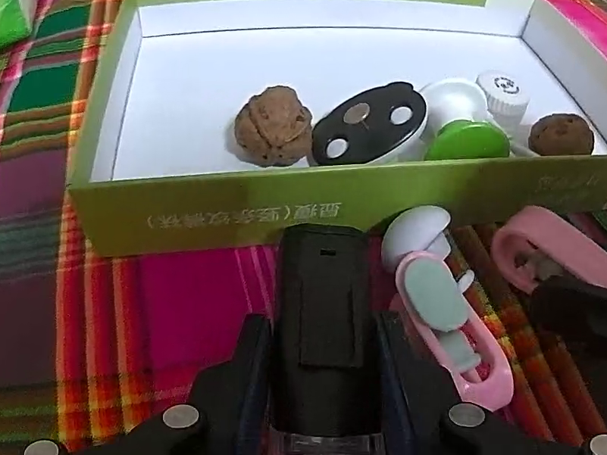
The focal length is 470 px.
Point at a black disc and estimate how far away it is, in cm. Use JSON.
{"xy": [370, 132], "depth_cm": 16.7}
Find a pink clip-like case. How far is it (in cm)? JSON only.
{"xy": [555, 254], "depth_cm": 12.8}
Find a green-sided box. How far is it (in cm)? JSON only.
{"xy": [244, 215], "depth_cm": 13.9}
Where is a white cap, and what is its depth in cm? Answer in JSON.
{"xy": [502, 95], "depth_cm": 19.5}
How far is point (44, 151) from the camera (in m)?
0.174
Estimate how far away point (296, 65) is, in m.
0.224
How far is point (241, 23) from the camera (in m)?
0.238
